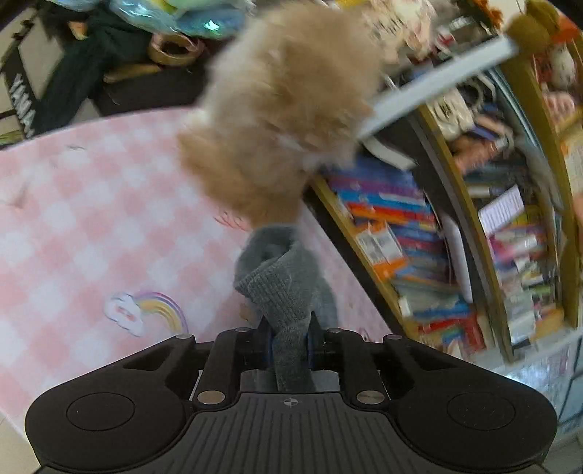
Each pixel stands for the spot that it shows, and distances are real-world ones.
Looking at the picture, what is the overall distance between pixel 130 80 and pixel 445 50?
22.54 inches

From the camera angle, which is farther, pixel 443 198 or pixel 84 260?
pixel 443 198

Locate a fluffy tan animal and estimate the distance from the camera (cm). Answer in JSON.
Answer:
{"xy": [284, 109], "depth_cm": 27.5}

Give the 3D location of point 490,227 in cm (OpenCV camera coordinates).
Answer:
(49.5, -6.3, 54.4)

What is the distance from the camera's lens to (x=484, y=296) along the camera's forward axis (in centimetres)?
71.4

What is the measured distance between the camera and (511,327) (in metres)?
0.597

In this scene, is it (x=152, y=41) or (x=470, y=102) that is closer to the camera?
(x=152, y=41)

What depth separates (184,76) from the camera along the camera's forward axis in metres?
0.345

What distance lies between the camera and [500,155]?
1.571 feet

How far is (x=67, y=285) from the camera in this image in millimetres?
156

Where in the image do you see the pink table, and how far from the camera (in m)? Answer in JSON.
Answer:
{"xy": [91, 226], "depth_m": 0.192}

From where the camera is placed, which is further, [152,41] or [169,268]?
[152,41]

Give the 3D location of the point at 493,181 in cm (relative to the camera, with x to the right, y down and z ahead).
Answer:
(49.9, -17.4, 52.0)

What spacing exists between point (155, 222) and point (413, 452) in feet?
0.919

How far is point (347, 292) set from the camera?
1.849ft

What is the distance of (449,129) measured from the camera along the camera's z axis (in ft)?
1.456

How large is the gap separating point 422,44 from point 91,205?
1.905 ft

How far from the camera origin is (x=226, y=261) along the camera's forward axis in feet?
1.044

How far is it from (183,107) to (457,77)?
50.0 cm
